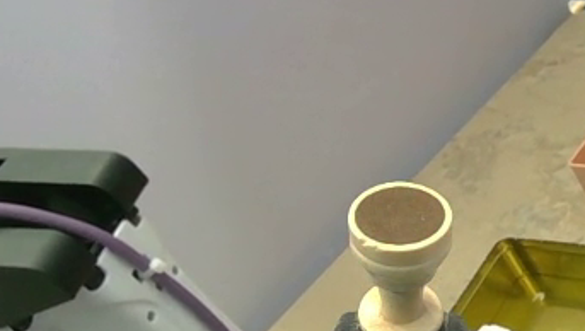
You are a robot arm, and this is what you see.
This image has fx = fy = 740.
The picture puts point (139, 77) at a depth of 81 cm.
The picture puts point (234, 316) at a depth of 89 cm.
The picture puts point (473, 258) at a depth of 74 cm.
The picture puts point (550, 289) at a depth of 63 cm.
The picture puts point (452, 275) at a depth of 74 cm.
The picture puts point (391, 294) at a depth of 12 cm.
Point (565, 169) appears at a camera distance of 76 cm.
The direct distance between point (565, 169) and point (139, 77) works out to 45 cm.
